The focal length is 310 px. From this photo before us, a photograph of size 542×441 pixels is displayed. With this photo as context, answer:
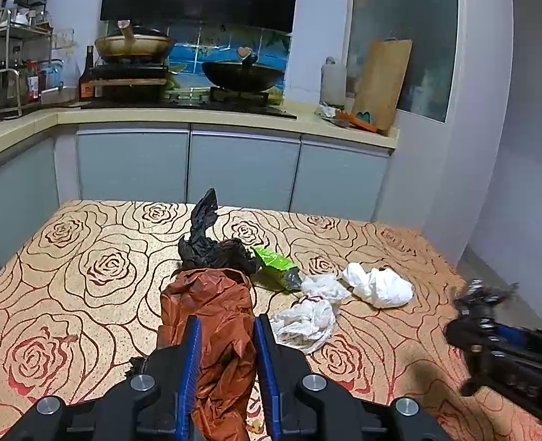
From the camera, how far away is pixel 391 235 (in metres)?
0.520

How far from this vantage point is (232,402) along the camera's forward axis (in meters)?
0.101

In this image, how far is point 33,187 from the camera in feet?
2.102

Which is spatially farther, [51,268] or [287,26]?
[287,26]

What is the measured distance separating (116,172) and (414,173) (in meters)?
1.000

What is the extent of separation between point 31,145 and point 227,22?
97.6 centimetres

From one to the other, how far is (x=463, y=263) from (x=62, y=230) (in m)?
2.480

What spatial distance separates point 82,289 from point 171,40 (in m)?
1.061

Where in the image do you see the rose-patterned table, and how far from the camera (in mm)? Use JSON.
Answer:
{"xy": [24, 317], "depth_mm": 208}

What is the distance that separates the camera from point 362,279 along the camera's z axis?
1.102ft

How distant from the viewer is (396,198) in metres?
1.090

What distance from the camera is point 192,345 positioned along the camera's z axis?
0.302ft

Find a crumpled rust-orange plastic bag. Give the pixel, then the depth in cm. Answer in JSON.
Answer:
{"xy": [204, 297], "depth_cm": 12.6}

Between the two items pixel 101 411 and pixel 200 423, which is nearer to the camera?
pixel 101 411

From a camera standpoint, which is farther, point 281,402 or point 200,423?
point 200,423

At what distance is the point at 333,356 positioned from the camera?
25.3 centimetres

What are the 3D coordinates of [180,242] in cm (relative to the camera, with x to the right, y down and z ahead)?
(-9.0, 2.1, 29.7)

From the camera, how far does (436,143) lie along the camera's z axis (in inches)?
34.87

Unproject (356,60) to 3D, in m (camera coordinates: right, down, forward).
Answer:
(0.445, -0.790, 1.332)
